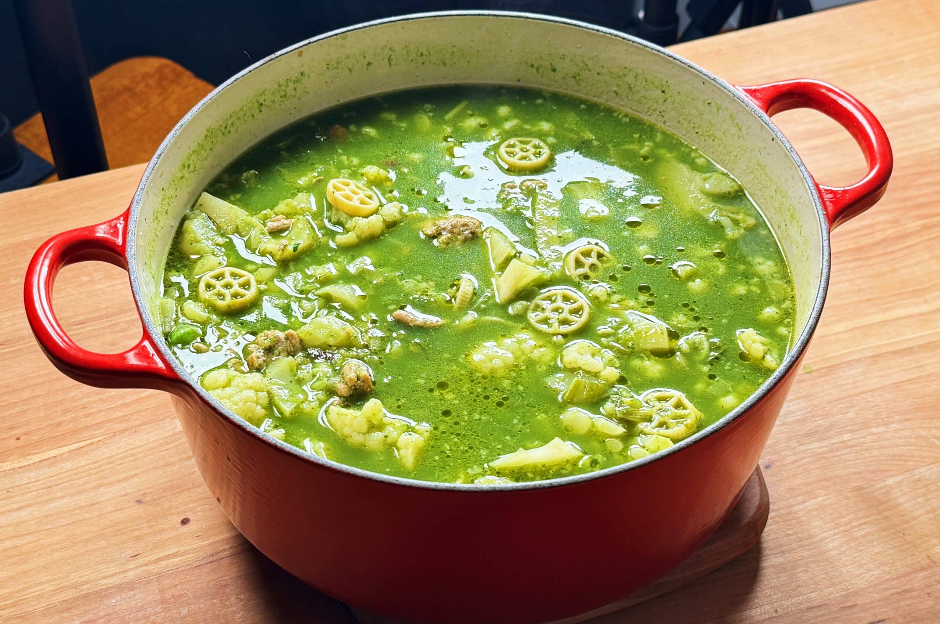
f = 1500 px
Straight-line distance, the shredded meat piece at (453, 230) to the pot rim at (526, 484): 0.205 meters.
The distance between the lens and the pot rim is 0.510 meters.
The camera is separated from the diced potato piece at (539, 456) by 0.591 meters.
The z-distance from the camera to the cauliflower floret at (379, 430) is 0.603 meters.
Of the two, the wheel-shaped pasta at (669, 414) and the spot at pixel (260, 181), the one nearest the camera is the wheel-shaped pasta at (669, 414).
The shredded meat piece at (453, 230) lies at roughly 0.689 meters from the camera.
